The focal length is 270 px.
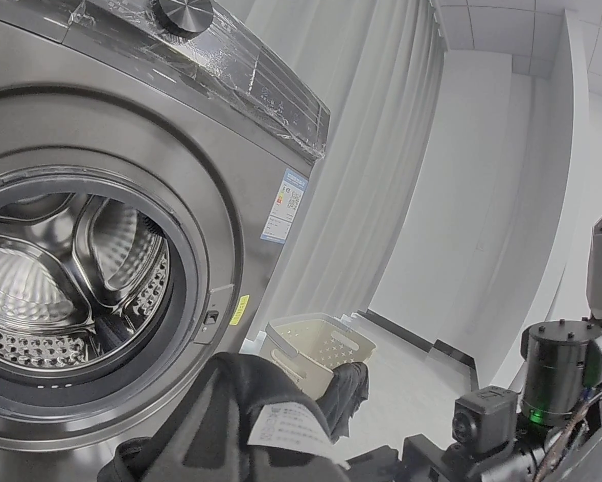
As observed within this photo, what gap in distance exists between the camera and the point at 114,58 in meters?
0.157

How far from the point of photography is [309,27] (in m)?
0.846

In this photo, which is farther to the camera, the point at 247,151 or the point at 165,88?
the point at 247,151

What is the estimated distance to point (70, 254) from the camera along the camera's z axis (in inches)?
15.92

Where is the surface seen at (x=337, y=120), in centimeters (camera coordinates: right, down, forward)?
(18.2, -54.3, 116.1)

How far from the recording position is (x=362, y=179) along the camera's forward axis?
1.540m

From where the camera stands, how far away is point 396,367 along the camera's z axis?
5.632ft

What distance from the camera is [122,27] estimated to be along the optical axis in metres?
0.148

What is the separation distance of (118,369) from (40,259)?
0.286m

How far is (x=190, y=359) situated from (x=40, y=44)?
442mm

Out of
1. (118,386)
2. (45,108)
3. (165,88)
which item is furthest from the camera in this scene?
(118,386)

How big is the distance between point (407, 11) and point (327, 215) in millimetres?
1583

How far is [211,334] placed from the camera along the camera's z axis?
0.398 m

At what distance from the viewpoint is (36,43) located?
0.337 ft

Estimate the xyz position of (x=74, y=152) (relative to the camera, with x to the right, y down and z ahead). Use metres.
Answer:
(-0.193, -0.077, 0.168)

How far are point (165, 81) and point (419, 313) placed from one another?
8.457ft

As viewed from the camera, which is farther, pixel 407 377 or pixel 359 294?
pixel 359 294

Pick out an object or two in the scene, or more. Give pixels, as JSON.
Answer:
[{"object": "cloth", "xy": [258, 375]}]
